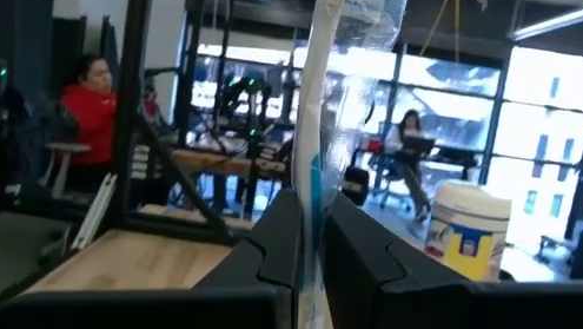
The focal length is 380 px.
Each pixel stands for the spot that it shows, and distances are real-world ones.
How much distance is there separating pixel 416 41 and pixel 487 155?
5.131 ft

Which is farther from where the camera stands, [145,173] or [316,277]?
[145,173]

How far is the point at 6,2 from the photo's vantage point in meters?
2.672

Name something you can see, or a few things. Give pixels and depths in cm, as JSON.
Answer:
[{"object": "wrapped toothbrush", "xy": [345, 90], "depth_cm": 10.5}]

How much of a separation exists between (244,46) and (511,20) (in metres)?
3.030

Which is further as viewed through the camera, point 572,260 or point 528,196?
point 528,196

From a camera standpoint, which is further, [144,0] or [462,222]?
[144,0]

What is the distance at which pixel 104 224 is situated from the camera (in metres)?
0.724

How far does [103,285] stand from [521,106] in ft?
16.457

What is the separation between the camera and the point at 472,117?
455.0 centimetres

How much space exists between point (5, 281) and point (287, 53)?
409.0 cm

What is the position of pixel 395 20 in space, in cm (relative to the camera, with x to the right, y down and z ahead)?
(2.8, -3.9, 10.3)

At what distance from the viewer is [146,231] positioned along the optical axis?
749 millimetres

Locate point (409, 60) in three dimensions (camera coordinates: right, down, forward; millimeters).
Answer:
(1378, -1218, 4478)

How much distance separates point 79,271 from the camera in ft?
1.853

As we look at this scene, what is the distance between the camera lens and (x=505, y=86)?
14.655 ft

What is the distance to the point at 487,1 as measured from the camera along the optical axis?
4.249 metres

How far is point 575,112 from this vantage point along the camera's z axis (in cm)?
445.5
